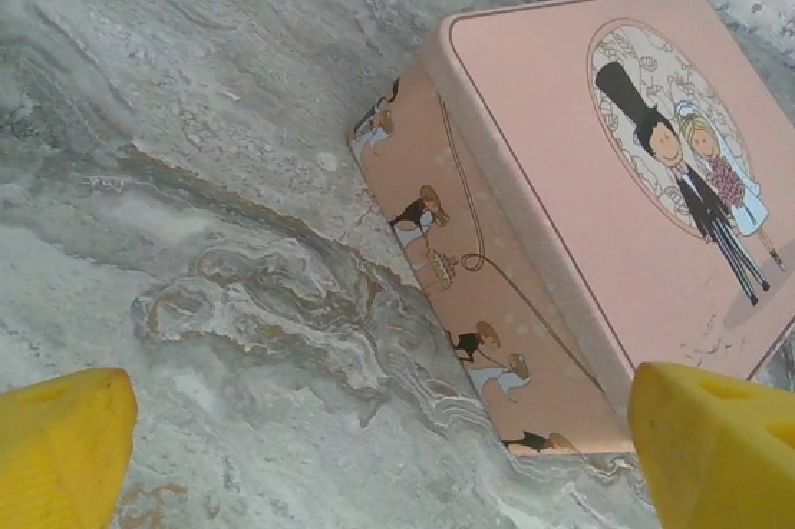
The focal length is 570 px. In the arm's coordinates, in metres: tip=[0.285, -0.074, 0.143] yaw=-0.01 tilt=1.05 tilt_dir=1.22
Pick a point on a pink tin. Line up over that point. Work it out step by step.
Pink tin: pixel (596, 188)
Where the gripper would land: (193, 448)
Error right in the picture: about 0.118 m
Error up in the picture: about 0.090 m
Picture right, in the arm's axes = (cos(yaw), sin(yaw)) = (cos(-0.01), sin(-0.01)) = (1.000, -0.010)
Picture up, in the arm's axes = (-sin(yaw), cos(yaw)) = (0.010, 1.000)
Move = error right * picture right + error up * picture up = 0.118 * (1.000, -0.010) + 0.090 * (0.010, 1.000) = (0.119, 0.089) m
Goal = tip + move = (0.285, -0.074) + (0.119, 0.089) = (0.404, 0.015) m
Length of the move = sqrt(0.119^2 + 0.089^2) = 0.149 m
Lined up before the move (within 0.02 m)? 0.149 >= 0.02, so no
